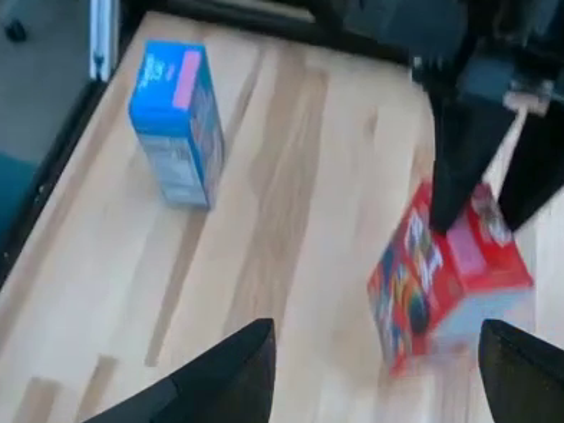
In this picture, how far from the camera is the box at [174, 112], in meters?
0.324 metres
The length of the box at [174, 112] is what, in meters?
0.134 metres
